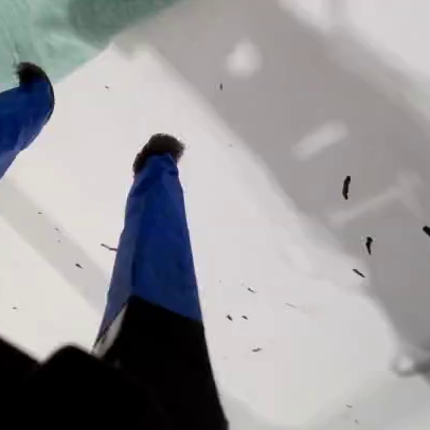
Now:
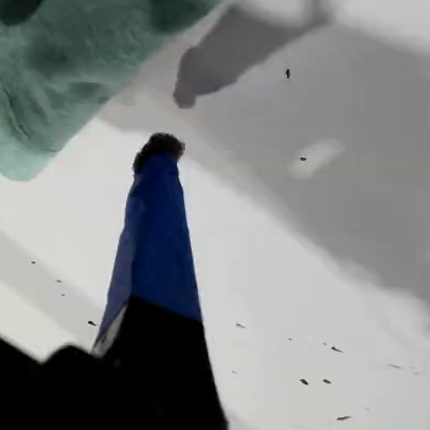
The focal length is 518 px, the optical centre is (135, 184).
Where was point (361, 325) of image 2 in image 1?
[268, 270]
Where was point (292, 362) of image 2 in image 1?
[222, 301]
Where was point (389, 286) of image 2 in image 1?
[285, 240]
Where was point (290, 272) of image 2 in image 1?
[223, 227]
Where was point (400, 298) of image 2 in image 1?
[292, 249]
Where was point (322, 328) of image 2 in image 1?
[242, 273]
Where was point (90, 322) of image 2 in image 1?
[79, 265]
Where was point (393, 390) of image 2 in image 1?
[289, 324]
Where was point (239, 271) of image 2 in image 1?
[189, 225]
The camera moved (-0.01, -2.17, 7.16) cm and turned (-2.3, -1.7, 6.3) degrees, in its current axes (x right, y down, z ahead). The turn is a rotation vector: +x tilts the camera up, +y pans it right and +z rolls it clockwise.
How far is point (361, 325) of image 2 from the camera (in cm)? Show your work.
Match in image 1: (268, 270)
Lens distortion: small
Without the rotation = (268, 270) rotated by (2.3, 1.7, -6.3) degrees = (291, 233)
Parallax in y = 233 - 325 = -92 px
Pixels from centre = 233 - 184 = 49 px
Depth = (focal length * move down - pixels from centre * move ahead) / parallax = (518 * (-2.17) - 49 * 7.16) / (-92) = (-1124.06 - 350.84) / (-92) = -1474.9 / (-92) = 16.0 cm
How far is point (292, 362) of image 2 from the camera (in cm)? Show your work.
Match in image 1: (222, 301)
Lens distortion: small
Without the rotation = (222, 301) rotated by (2.3, 1.7, -6.3) degrees = (248, 269)
Parallax in y = 269 - 362 = -93 px
Pixels from centre = 269 - 184 = 85 px
Depth = (focal length * move down - pixels from centre * move ahead) / parallax = (518 * (-2.17) - 85 * 7.16) / (-93) = (-1124.06 - 608.6) / (-93) = -1732.66 / (-93) = 18.6 cm
